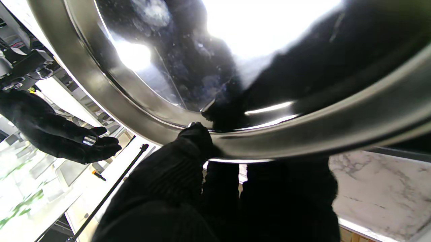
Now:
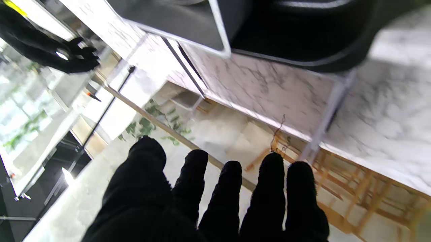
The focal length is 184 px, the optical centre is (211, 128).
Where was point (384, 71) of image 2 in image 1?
out of view
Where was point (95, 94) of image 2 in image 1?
[101, 173]
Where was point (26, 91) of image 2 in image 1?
[30, 169]
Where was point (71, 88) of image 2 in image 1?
[77, 166]
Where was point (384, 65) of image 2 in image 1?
out of view
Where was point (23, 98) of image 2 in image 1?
[24, 176]
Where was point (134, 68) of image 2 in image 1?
[146, 145]
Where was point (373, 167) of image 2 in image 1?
out of view
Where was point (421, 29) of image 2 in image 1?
out of view
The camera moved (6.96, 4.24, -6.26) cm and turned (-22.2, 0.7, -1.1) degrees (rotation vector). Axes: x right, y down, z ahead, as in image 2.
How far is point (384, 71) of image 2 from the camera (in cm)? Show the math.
Match in image 1: out of view, so can't triangulate
Depth by eye ≈ 19.0 cm
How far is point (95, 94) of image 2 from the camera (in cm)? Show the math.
Match in image 1: (101, 173)
Lens distortion: small
Without the rotation = (101, 173) rotated by (22.2, -0.7, 1.1) degrees = (100, 99)
Parallax in x = 100 − 95 = 5 px, too small to triangulate
Depth by eye ≈ 134.4 cm
